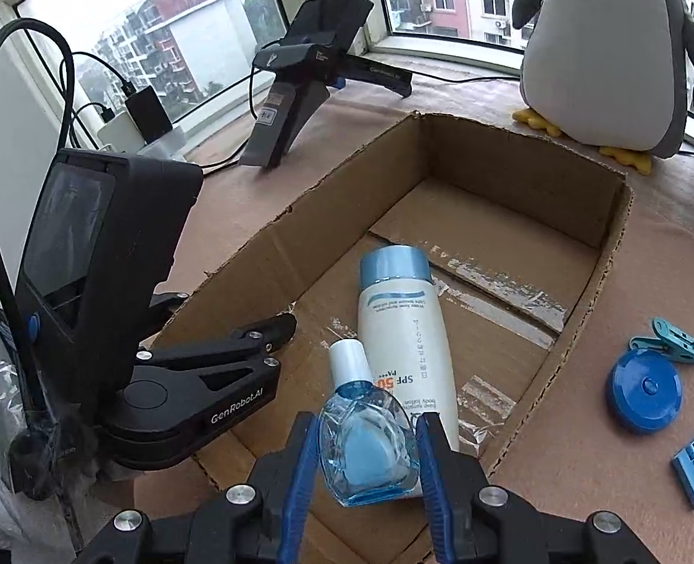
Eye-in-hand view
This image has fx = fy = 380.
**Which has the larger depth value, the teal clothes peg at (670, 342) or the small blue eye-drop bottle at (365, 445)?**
The teal clothes peg

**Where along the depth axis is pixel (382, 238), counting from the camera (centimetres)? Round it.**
27 centimetres

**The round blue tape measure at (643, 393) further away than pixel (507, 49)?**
No

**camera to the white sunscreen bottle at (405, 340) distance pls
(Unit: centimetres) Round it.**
19 centimetres

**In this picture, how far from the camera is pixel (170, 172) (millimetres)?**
103 millimetres

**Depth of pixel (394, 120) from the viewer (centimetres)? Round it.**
38 centimetres

